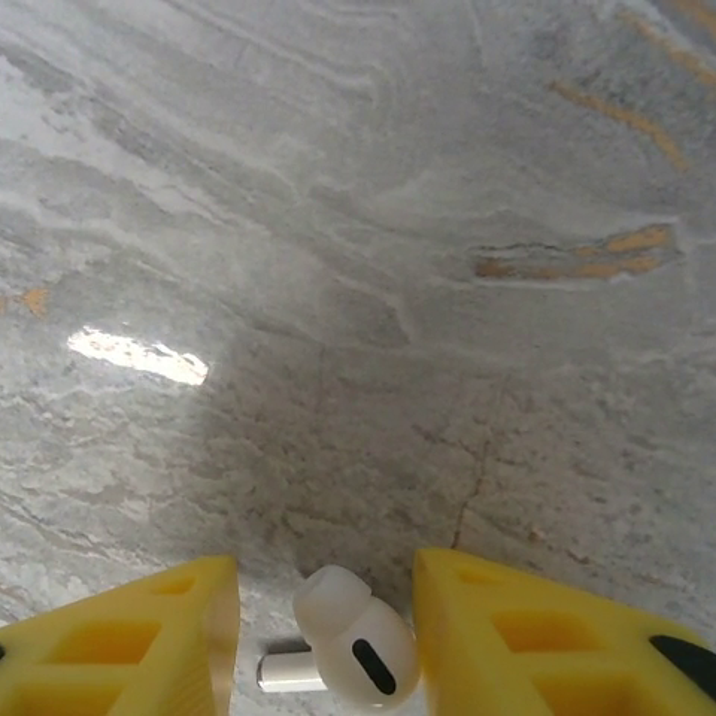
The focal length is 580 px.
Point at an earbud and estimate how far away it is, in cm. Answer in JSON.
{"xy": [361, 642], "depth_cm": 8.8}
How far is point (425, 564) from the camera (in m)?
0.084
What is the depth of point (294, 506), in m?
0.093
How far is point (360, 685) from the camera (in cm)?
8.9
